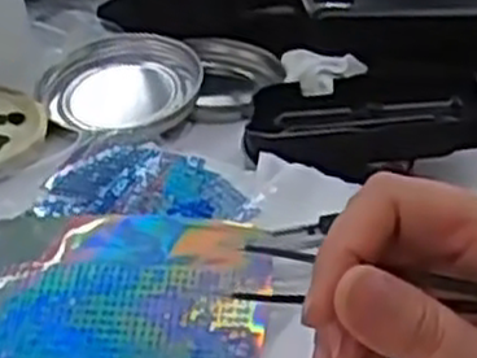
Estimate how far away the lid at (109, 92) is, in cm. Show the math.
Edge pixels: (41, 79), (198, 95)
True size ≈ 7.7 cm
Apparent size = √((198 − 41)² + (95 − 79)²) = 158 px
Focal length ≈ 980 px
Depth = focal length × true size ÷ apparent size = 980 × 7.7 ÷ 158 = 47.8 cm
